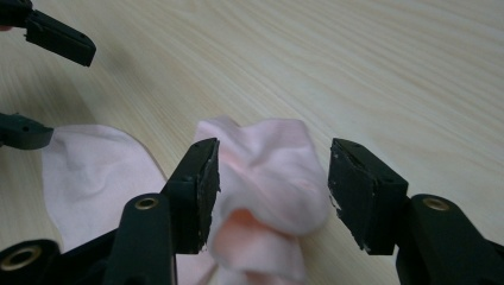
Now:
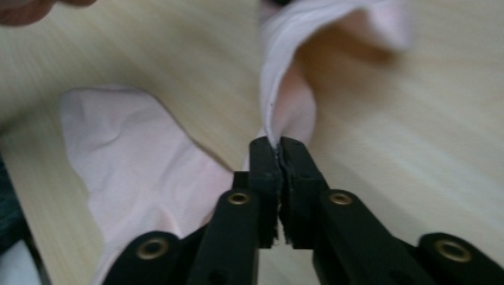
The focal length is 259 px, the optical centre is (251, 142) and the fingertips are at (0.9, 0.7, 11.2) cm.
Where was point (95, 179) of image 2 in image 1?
[72, 234]
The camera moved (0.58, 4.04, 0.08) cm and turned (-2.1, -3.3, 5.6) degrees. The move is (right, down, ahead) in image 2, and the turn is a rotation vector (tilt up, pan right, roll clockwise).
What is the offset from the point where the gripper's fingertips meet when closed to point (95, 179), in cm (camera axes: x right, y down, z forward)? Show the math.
Same point in image 1: (72, 234)
Lens distortion: small
Without the rotation = (72, 234) rotated by (2.1, 3.3, -5.6) degrees = (104, 236)
Disparity in y = 236 - 179 = 57 px
Pixels from centre = 236 - 142 = 94 px
Depth = (focal length * move down - pixels from centre * move ahead) / disparity = (259 * 4.04 - 94 * 0.08) / 57 = (1046.36 - 7.52) / 57 = 1038.84 / 57 = 18.2 cm
Right of the camera = (x - centre x) * depth / focal length = (95 - 251) * 18.2 / 259 = -11.0 cm
Down from the camera = (y - centre y) * depth / focal length = (179 - 142) * 18.2 / 259 = 2.6 cm
From the fingertips = (right, down, depth) - fingertips = (-11.0, 2.6, 18.2) - (0.9, 0.7, 11.2) = (-11.9, 1.9, 7.0) cm
Would closing now pinch that exact spot? no
